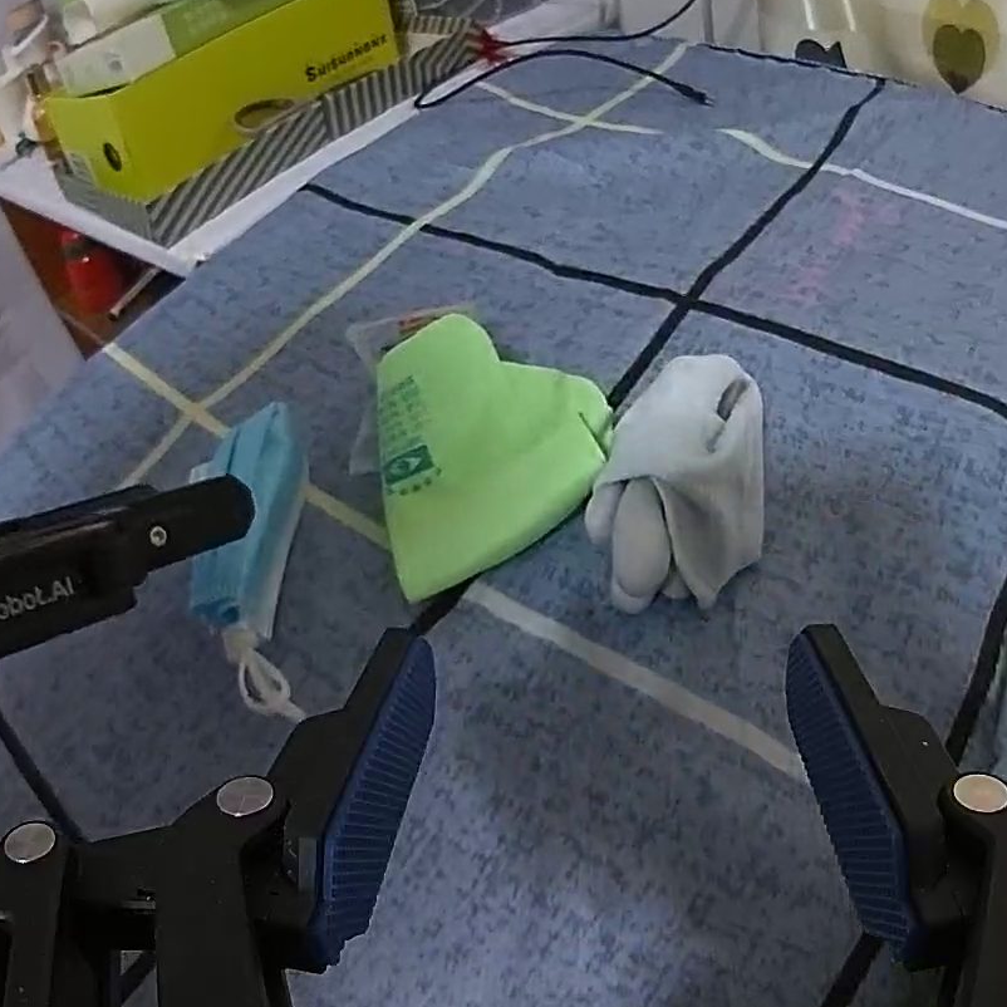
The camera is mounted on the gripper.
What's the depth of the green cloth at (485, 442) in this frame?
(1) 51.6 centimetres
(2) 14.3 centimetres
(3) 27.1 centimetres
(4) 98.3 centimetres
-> 3
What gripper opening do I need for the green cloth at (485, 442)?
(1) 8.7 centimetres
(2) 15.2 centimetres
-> 1
